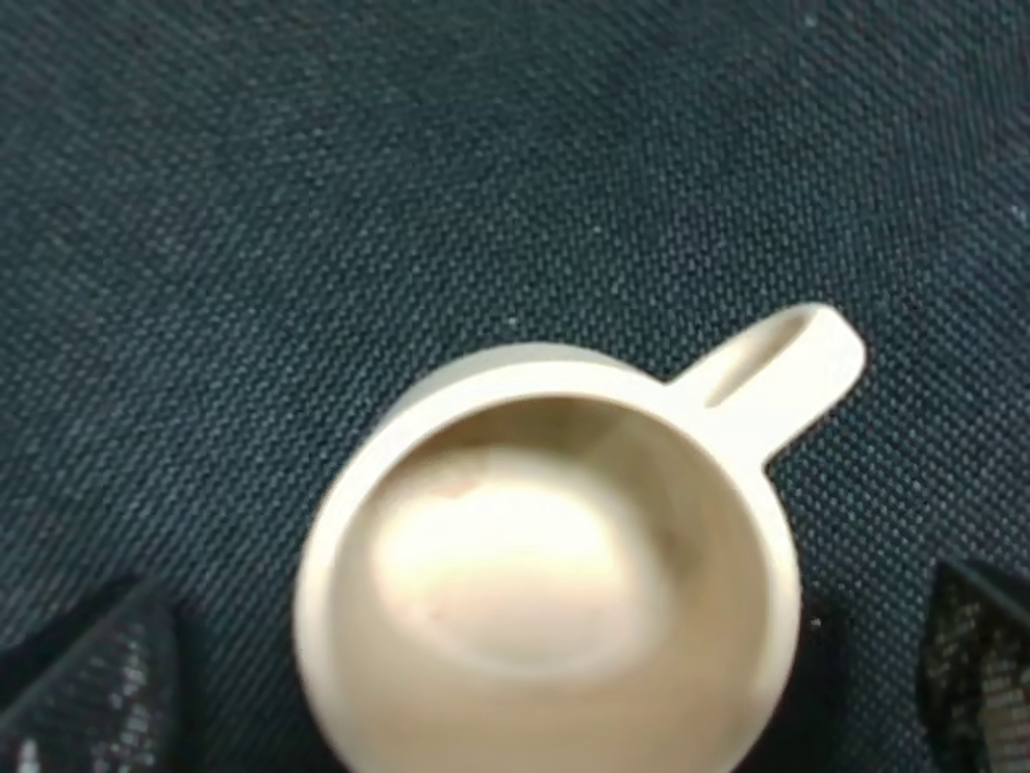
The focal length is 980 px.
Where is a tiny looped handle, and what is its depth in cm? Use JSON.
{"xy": [792, 366], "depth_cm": 10.6}
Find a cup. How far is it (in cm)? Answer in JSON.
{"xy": [549, 583], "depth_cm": 13.6}
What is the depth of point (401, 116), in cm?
13.7
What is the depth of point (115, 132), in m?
0.136
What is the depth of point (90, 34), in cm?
13.5
